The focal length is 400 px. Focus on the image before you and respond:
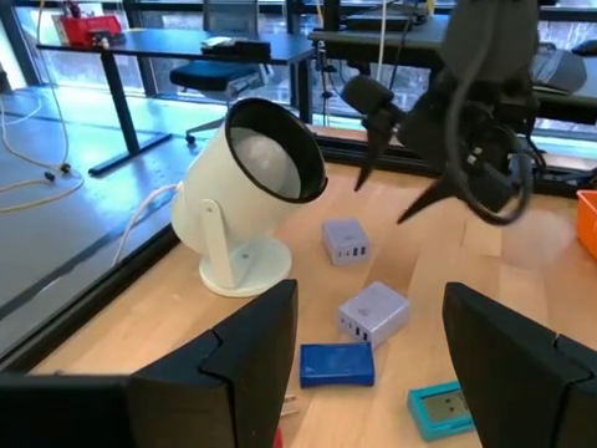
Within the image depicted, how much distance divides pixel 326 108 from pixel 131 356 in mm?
2233

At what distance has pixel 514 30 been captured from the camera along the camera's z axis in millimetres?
258

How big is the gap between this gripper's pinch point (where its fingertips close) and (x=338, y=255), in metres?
0.36

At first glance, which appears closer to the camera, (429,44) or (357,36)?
(429,44)

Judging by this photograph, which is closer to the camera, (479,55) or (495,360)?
(495,360)

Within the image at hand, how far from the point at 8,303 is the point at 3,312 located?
0.06 m

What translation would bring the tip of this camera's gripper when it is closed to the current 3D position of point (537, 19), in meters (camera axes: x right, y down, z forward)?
(0.145, -0.161, 0.154)

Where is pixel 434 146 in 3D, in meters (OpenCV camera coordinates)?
(0.112, -0.064, 0.322)

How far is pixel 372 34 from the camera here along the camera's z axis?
1026mm

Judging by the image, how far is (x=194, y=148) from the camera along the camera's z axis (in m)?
3.07

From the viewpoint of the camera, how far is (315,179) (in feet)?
1.30

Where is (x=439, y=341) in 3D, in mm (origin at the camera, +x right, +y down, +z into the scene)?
(132, 110, 364)

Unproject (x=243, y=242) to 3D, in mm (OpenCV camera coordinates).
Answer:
(-54, 18, 405)

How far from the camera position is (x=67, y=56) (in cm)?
385.7

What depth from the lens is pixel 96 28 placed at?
232.2cm

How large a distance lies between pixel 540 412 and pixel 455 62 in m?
0.27

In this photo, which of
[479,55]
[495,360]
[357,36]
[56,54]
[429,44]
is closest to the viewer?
[495,360]

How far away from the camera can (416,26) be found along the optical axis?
1.09 metres

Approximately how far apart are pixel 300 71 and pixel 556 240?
1.96 metres

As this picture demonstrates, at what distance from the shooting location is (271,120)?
399 mm

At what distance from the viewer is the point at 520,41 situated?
0.26 meters

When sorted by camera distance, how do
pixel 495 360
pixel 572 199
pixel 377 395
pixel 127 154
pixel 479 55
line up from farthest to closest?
pixel 127 154, pixel 572 199, pixel 377 395, pixel 479 55, pixel 495 360

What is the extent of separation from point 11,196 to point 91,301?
2.60m

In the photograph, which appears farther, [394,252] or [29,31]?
[29,31]

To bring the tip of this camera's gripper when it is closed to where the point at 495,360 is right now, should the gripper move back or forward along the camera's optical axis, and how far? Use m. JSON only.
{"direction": "back", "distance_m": 0.034}

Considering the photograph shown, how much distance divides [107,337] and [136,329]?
0.03 m

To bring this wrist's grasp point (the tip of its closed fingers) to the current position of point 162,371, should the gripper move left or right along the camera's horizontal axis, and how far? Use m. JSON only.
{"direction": "left", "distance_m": 0.039}
